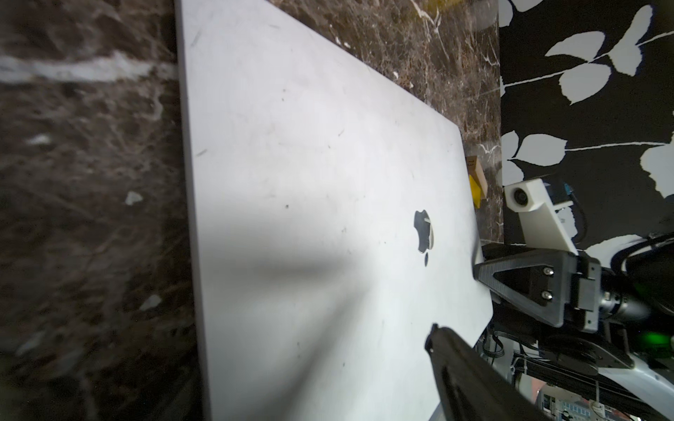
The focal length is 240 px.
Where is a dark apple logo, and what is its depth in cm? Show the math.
Position in the image: (422, 221)
Edge pixels: (420, 212), (428, 257)
Span in pixels = sqrt((428 - 420)^2 + (257 - 212)^2) = 46 px
True span: about 3.2 cm
Depth = focal length * true span / span in pixels = 240 * 3.2 / 46 = 16.7 cm
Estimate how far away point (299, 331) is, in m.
0.093
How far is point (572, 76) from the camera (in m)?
0.530
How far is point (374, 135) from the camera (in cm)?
14.6
